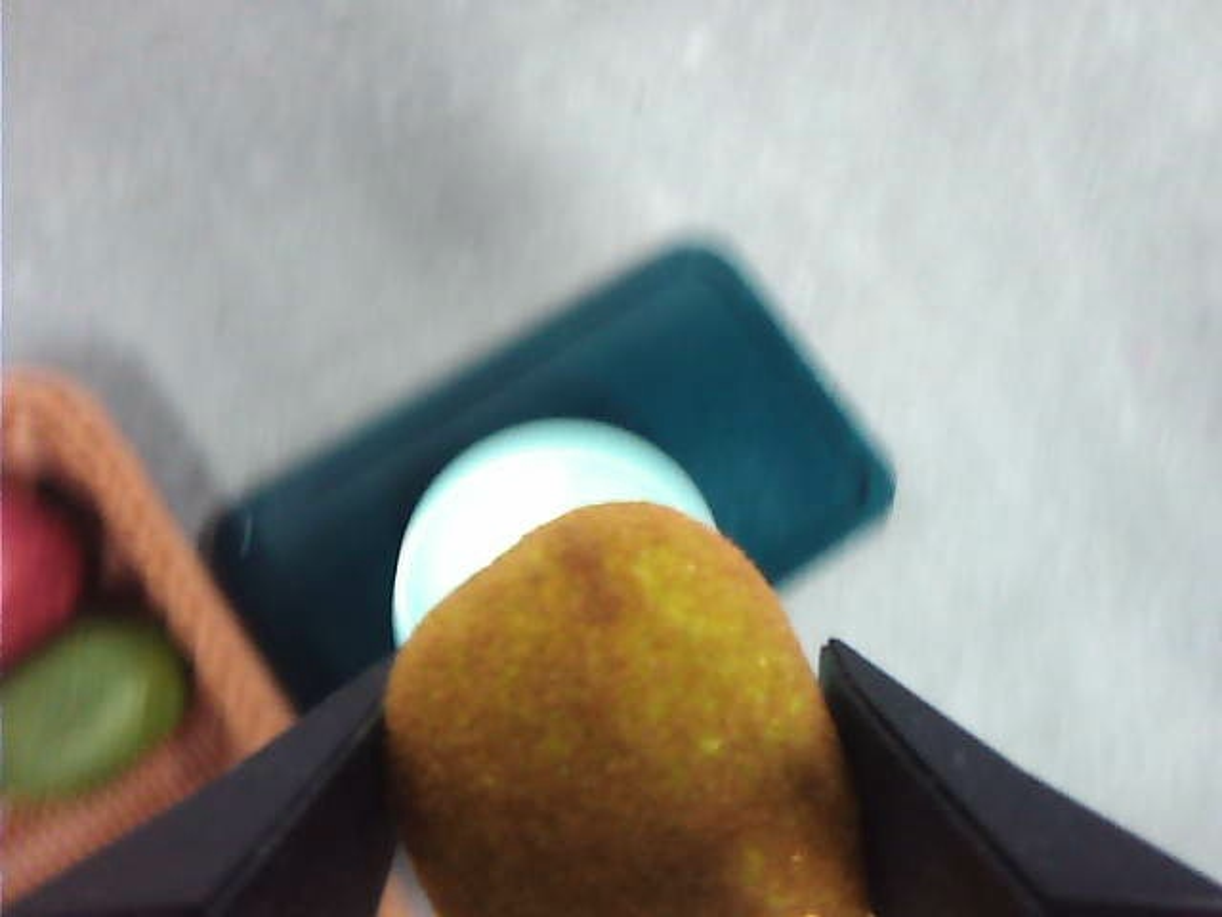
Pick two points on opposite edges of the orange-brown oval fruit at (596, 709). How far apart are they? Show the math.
Physical size ≈ 5.4 cm
Edges: (384, 709), (827, 709)
Size in the image = 827 - 384 = 443 px
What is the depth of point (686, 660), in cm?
9.6
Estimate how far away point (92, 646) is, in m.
0.305
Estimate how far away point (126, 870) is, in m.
0.073
